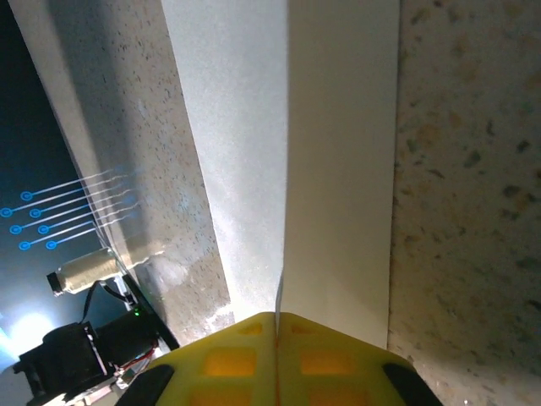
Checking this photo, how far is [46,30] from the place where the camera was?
32.9cm

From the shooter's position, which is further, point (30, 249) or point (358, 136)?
point (30, 249)

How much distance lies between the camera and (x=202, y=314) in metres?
0.249

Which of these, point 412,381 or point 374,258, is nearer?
point 412,381

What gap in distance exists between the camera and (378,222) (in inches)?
3.14

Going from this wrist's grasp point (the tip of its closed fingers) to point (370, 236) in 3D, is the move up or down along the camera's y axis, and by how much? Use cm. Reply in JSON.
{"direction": "up", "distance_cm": 2.7}

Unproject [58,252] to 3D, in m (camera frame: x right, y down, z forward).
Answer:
(-0.440, 0.095, 0.678)

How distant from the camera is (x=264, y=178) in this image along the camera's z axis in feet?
0.367

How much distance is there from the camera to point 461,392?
0.080 m

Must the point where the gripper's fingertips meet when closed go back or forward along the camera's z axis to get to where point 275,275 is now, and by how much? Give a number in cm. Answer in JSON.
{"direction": "forward", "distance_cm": 3.8}

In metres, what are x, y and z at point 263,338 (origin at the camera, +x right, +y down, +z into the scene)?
(-0.002, 0.030, 0.074)

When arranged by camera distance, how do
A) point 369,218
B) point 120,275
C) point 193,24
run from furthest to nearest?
point 120,275
point 193,24
point 369,218

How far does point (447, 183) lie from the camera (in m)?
0.063

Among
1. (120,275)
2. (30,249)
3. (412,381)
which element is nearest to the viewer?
(412,381)

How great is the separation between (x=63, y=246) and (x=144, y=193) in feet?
1.809

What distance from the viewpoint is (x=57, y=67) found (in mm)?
352

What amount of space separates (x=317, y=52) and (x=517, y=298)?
0.211 feet

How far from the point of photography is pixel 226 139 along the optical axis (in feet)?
0.404

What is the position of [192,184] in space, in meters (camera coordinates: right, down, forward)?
(-0.040, -0.011, 0.167)

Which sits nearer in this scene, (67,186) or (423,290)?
(423,290)

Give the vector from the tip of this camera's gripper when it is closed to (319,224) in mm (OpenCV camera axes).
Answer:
(13, -29, 4)

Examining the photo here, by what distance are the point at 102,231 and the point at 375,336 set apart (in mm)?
614

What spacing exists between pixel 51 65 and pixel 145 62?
31.5 cm

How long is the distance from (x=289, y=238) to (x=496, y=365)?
0.064 meters

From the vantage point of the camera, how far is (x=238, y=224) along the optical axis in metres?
0.141

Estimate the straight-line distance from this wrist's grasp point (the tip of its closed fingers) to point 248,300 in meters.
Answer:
0.073

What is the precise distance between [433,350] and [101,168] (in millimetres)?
381
